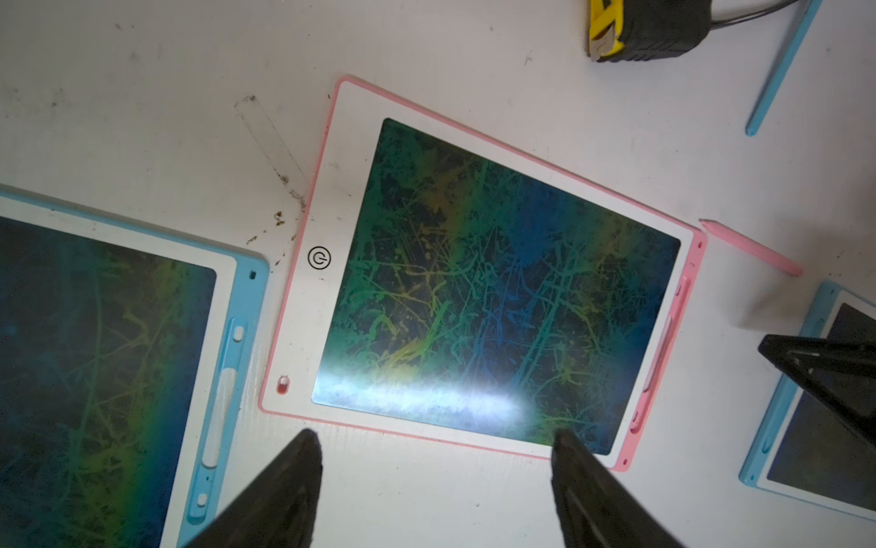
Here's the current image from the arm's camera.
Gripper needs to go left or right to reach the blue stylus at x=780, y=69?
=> Confirmed: right.
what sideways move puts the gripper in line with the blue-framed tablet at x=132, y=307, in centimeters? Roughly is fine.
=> It comes to 16 cm left.
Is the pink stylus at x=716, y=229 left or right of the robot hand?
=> Looks like right.
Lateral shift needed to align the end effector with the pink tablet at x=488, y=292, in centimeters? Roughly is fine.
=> My estimate is 4 cm right.
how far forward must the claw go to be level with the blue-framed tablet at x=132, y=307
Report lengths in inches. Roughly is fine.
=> 3 in.
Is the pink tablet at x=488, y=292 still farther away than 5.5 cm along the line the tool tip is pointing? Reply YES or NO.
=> YES
